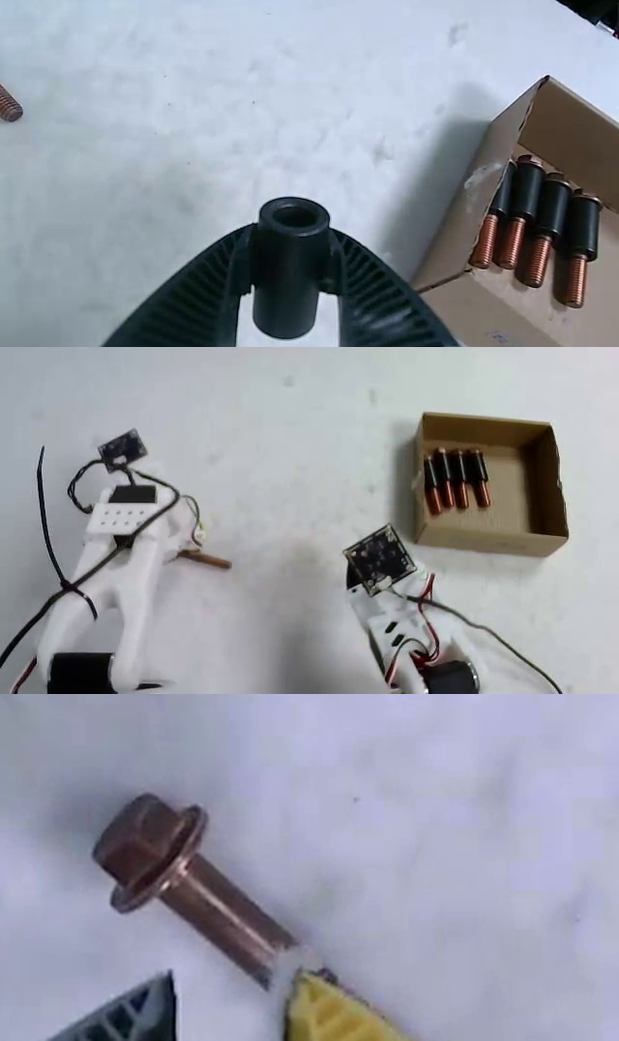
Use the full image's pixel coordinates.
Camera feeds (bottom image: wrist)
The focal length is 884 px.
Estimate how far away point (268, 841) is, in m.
0.141
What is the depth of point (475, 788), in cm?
14.0
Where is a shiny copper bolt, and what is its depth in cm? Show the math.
Pixel: (192, 887)
Edges: (105, 830), (277, 922)
Size in pixels = √((277 - 105)² + (922 - 830)²) = 195 px
Real size ≈ 3.2 cm
Distance = focal length · real size / size in pixels = 884 · 3.2 / 195 = 14.5 cm
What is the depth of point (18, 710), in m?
0.131
